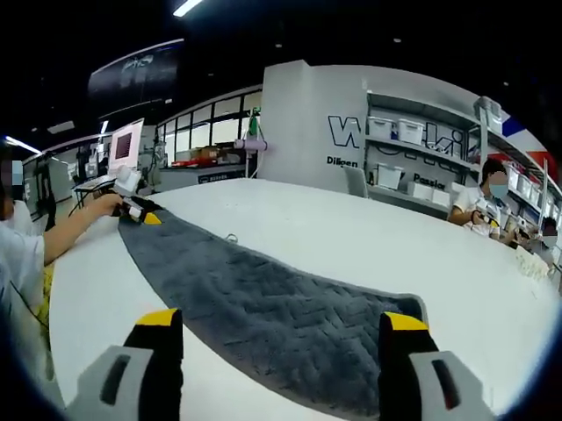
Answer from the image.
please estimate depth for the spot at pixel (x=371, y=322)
16.3 cm.
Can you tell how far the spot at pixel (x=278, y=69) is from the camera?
216.3 cm.
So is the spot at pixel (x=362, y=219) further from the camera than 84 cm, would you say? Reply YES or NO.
NO.
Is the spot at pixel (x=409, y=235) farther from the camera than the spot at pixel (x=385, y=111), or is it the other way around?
The spot at pixel (x=385, y=111).
